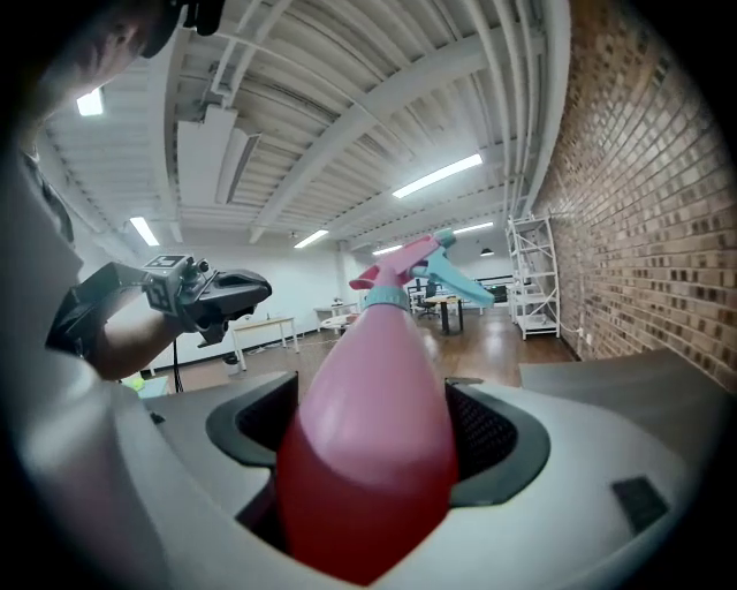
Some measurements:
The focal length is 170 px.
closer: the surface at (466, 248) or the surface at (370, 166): the surface at (370, 166)
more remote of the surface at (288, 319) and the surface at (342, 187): the surface at (288, 319)
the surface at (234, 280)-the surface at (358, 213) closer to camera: the surface at (234, 280)
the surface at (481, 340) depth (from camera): 269 cm
